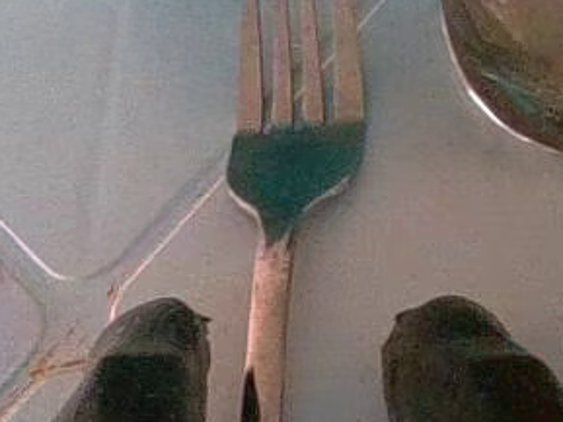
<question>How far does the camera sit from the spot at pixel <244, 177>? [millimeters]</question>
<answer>Around 130 millimeters.</answer>
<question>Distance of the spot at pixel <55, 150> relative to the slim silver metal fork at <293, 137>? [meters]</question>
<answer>Around 0.045 meters.</answer>
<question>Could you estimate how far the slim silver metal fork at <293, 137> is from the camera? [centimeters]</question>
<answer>Around 13.3 centimeters.</answer>
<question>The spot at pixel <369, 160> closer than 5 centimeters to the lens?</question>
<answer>No.</answer>
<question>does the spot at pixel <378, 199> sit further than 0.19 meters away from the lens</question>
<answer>No.</answer>
